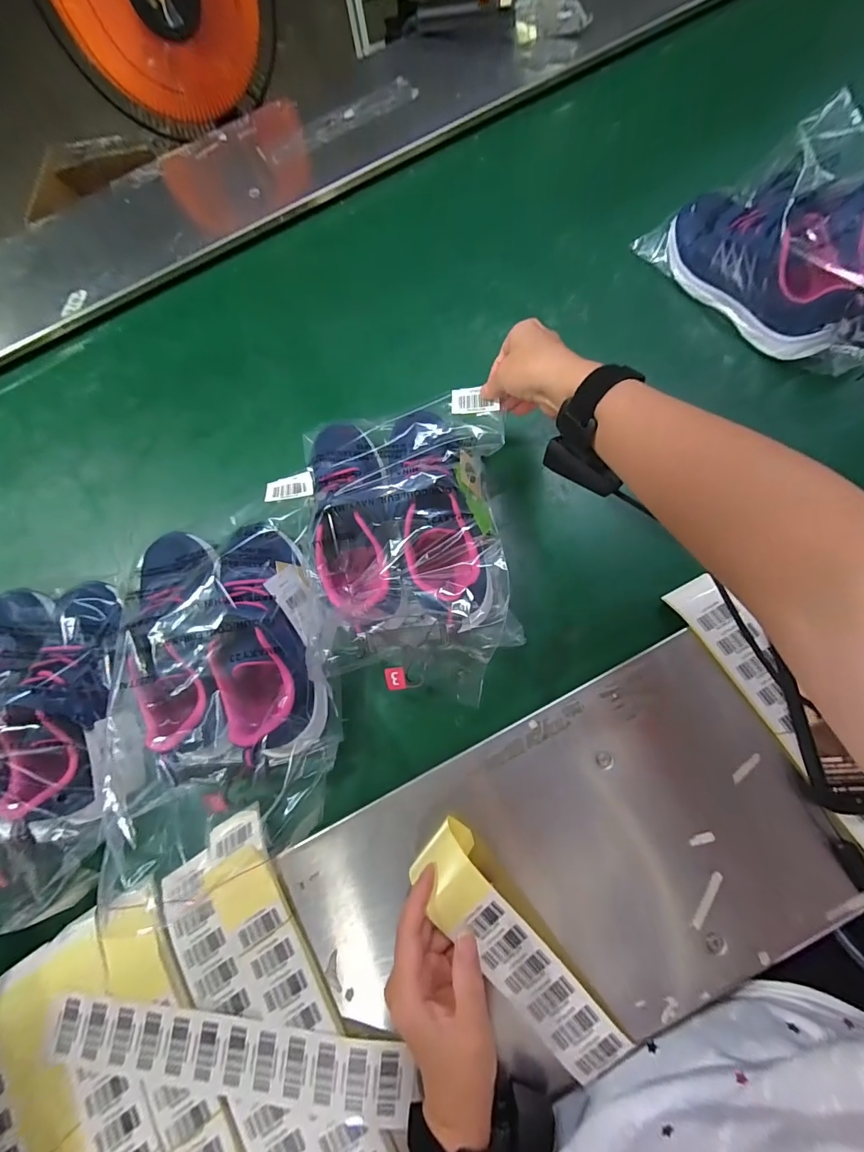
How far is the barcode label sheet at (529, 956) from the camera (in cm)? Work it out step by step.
Edges: (426, 843), (602, 1074)
True size ~ 22.7 cm
Apparent size = sqrt((602 - 426)**2 + (1074 - 843)**2) = 290 px
Focal length ~ 420 px
Distance from the camera = focal length * true size / apparent size = 420 * 22.7 / 290 = 32.9 cm
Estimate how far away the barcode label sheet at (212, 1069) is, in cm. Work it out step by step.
Edges: (53, 1032), (415, 1090)
True size ~ 30.0 cm
Apparent size = sqrt((415 - 53)**2 + (1090 - 1032)**2) = 367 px
Distance from the camera = focal length * true size / apparent size = 420 * 30.0 / 367 = 34.3 cm
